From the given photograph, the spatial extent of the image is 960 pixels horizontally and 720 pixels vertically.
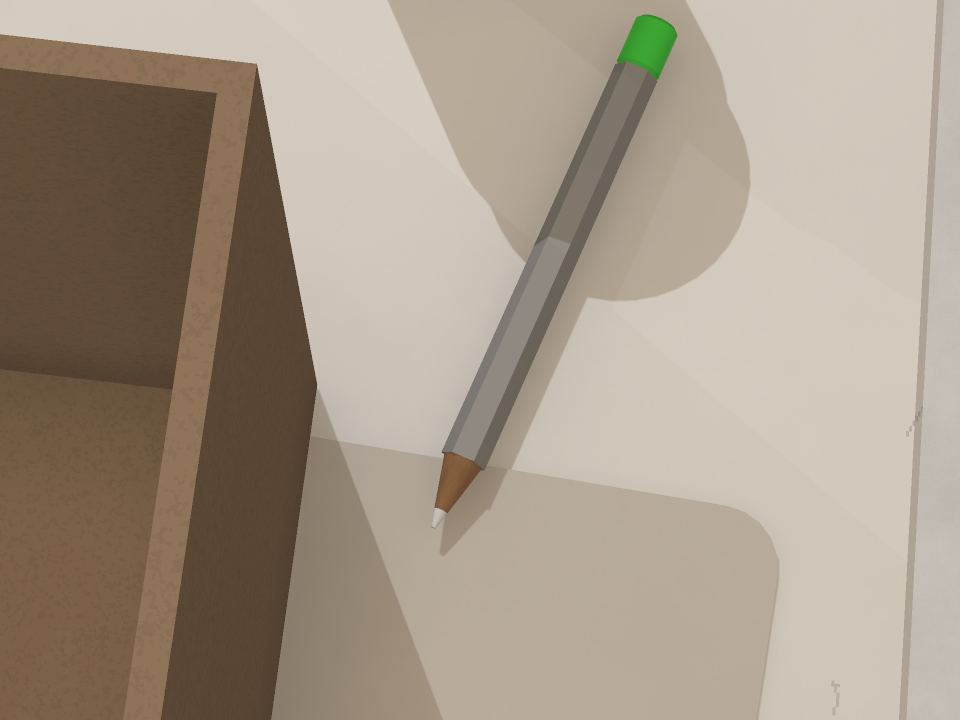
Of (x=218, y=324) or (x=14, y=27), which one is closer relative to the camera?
(x=218, y=324)

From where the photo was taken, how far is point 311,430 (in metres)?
0.752

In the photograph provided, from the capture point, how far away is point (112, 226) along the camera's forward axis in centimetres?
62.5

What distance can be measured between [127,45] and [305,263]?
0.231 feet

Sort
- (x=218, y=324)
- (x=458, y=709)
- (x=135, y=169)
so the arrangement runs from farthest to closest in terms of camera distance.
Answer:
(x=458, y=709), (x=135, y=169), (x=218, y=324)

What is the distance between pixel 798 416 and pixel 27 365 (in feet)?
0.594

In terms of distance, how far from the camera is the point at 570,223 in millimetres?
754

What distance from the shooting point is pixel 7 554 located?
2.430 ft

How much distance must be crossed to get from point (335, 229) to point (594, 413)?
0.076 meters

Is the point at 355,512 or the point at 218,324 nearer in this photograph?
the point at 218,324

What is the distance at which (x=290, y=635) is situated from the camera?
2.424 feet

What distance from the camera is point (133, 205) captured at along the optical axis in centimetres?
61.0

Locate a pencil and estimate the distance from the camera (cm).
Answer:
(553, 259), 75.1 cm

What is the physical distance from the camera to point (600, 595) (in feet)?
2.433

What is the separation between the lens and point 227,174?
536 mm

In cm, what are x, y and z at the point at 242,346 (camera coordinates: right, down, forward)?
(-4.2, -0.2, 57.2)

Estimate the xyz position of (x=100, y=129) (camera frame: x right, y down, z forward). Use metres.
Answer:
(-0.067, -0.041, 0.567)
